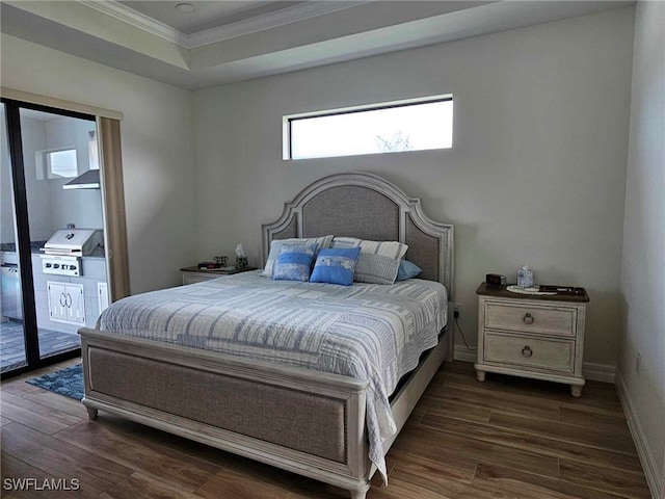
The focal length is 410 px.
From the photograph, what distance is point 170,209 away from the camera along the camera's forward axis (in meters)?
4.59

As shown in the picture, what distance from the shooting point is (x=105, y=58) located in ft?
12.0

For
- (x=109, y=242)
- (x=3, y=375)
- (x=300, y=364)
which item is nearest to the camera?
(x=300, y=364)

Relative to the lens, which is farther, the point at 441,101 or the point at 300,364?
the point at 441,101

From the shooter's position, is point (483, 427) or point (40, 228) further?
point (40, 228)

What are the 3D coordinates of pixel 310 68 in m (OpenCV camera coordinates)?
(-0.22, -1.78, 4.00)

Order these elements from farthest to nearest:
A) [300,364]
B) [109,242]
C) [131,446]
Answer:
[109,242]
[131,446]
[300,364]

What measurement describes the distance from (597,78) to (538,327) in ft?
6.16

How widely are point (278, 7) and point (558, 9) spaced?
2114 mm

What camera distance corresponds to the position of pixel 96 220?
388 cm

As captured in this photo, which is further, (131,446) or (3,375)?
(3,375)

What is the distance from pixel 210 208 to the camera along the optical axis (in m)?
4.79

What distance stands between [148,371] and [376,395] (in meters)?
1.36

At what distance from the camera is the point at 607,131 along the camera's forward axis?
2.98 meters

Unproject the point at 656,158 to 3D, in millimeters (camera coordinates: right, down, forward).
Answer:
(1749, -491, 2195)

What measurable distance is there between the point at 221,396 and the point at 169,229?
9.62ft

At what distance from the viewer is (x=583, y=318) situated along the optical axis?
2.75 m

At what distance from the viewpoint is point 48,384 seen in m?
3.15

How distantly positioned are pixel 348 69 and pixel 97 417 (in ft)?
11.4

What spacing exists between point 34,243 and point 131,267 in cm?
87

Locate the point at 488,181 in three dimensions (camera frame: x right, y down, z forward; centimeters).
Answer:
(130, -57, 338)

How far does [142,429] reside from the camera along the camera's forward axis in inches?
97.7

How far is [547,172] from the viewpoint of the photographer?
125 inches
